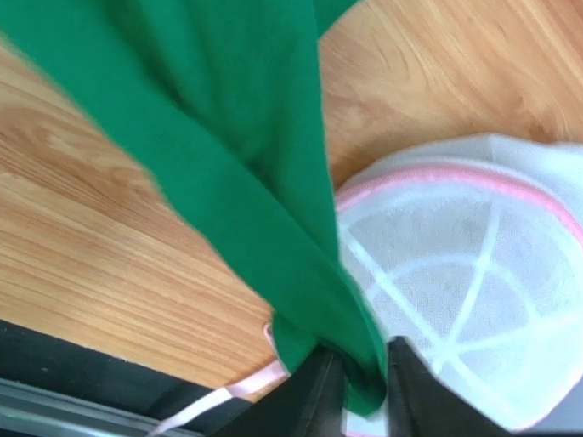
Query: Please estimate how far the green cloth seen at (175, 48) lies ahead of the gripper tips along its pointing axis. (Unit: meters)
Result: around 0.086 metres
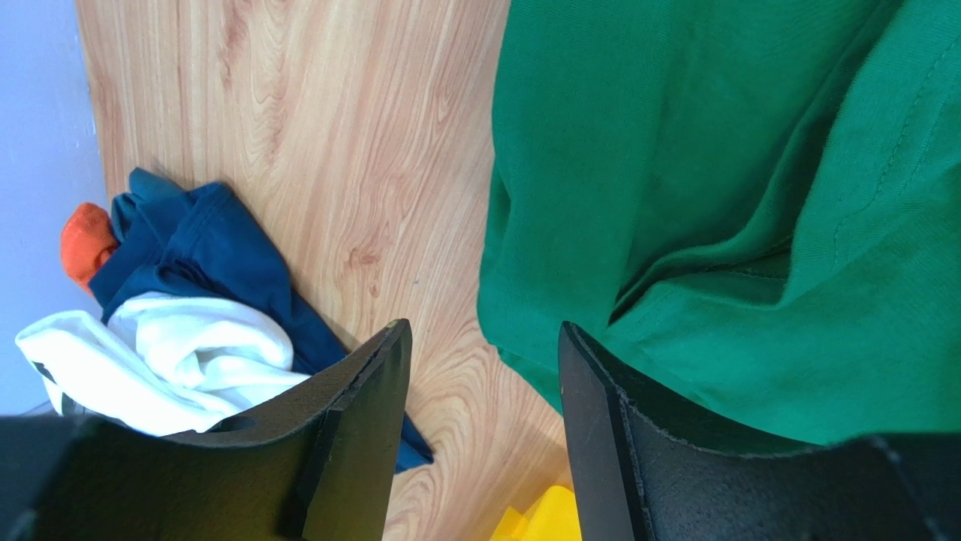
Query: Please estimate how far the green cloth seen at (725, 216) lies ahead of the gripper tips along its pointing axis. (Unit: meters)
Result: around 0.042 metres
